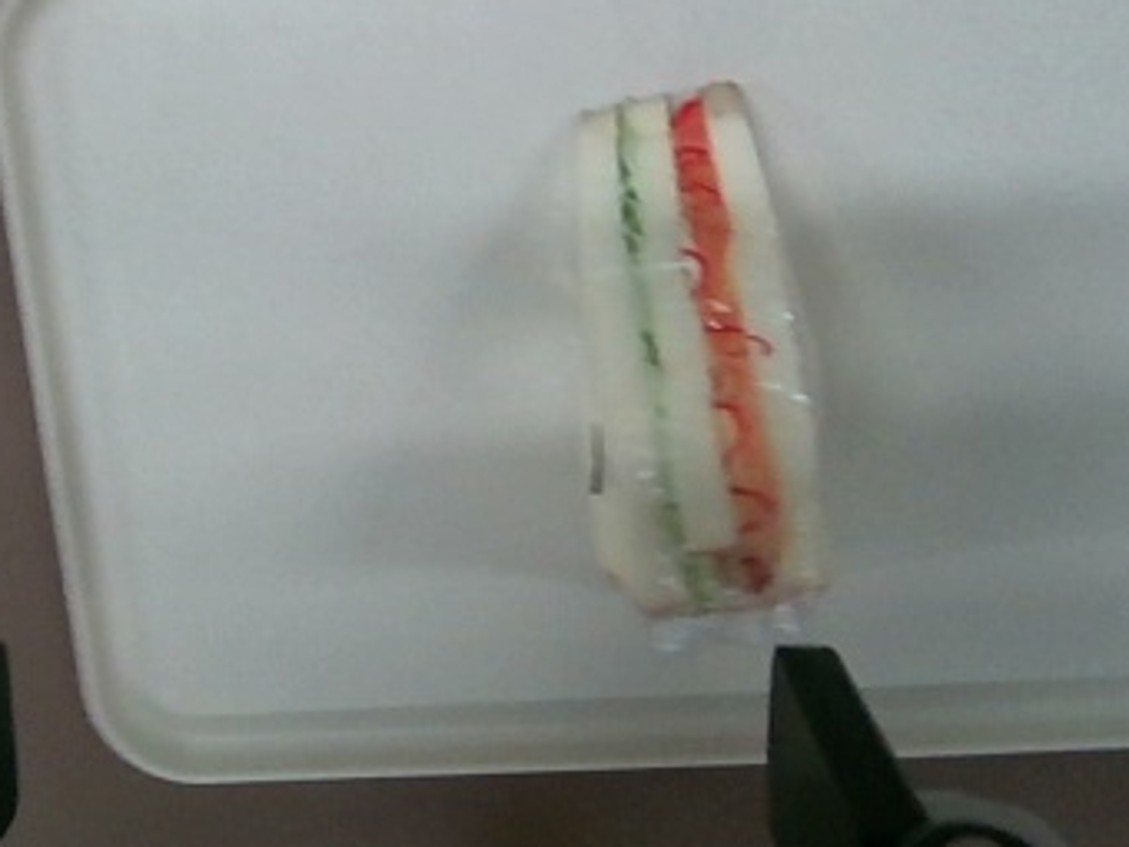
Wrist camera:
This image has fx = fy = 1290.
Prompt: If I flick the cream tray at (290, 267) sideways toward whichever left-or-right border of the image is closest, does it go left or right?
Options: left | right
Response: left

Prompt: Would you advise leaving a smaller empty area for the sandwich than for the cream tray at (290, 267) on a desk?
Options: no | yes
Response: yes

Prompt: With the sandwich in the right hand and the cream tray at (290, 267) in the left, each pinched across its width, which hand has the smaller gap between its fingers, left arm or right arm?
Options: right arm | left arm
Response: right arm

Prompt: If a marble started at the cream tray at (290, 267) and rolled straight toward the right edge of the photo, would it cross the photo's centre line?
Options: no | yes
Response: yes

